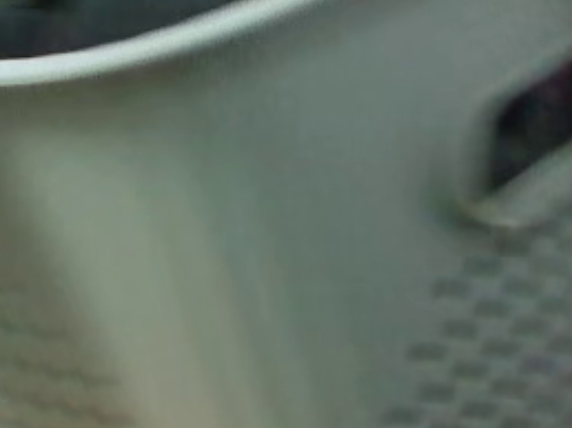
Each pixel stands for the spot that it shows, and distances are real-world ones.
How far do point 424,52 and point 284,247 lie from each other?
48mm

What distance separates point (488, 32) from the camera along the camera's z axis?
28.4 cm

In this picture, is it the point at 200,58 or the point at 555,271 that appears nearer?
the point at 200,58

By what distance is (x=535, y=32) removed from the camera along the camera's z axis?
294mm

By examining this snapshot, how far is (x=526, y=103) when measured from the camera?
0.315 meters

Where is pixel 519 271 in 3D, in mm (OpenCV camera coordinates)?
(53, 13, 312)

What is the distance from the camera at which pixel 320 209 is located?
0.266 m

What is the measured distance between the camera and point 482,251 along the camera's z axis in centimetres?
30.0

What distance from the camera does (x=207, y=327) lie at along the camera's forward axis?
10.70 inches

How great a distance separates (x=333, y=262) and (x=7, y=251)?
0.237 ft

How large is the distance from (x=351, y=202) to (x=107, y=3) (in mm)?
66

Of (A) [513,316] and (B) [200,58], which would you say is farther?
(A) [513,316]

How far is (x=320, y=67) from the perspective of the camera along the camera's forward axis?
255 mm

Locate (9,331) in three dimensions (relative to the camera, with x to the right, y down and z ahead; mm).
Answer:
(-64, 28, 309)

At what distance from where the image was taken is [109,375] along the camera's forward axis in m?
0.294

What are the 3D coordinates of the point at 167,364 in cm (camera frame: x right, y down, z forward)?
(-2.5, 3.2, 28.2)

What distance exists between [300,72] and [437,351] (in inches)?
3.11

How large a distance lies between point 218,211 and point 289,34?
1.44 inches

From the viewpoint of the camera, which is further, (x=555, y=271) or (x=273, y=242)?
(x=555, y=271)

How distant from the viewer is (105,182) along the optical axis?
25.9cm

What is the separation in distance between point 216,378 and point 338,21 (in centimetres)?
7.8
